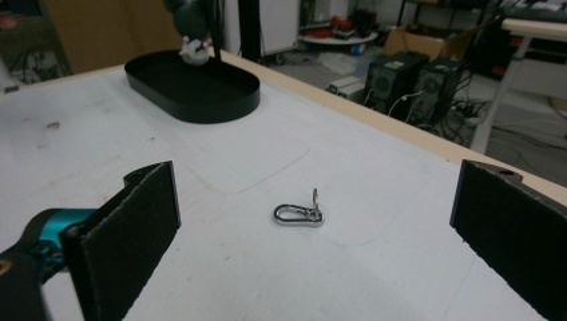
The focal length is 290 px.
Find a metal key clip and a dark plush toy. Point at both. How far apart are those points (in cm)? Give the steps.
Metal key clip: at (312, 217), depth ≈ 27.7 cm
Dark plush toy: at (197, 22), depth ≈ 48.3 cm
Gap across the image ≈ 33.4 cm
Depth gap = 48.3 − 27.7 = 20.6 cm
Total distance = √(gap across the image² + depth gap²) = √(33.4² + 20.6²) = 39.2 cm
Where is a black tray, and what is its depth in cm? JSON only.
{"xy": [207, 94], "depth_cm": 50.3}
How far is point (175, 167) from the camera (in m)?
0.340
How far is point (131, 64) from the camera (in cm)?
55.0
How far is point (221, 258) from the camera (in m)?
0.242
